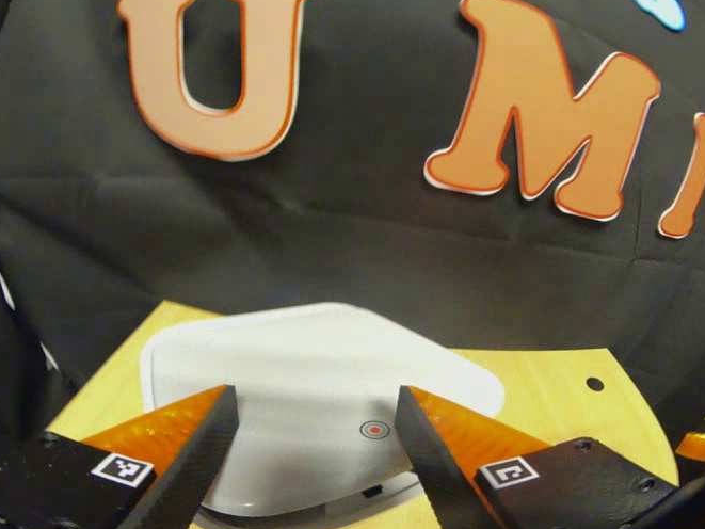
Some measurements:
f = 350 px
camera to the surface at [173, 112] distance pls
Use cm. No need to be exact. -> About 40 cm.
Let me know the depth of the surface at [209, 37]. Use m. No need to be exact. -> It's about 0.33 m away.
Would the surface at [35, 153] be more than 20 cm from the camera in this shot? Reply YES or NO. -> YES
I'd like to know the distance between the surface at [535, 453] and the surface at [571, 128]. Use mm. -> Around 504 mm.
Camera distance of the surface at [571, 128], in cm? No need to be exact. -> Roughly 39 cm.
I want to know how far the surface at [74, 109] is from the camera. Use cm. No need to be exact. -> Around 37 cm.
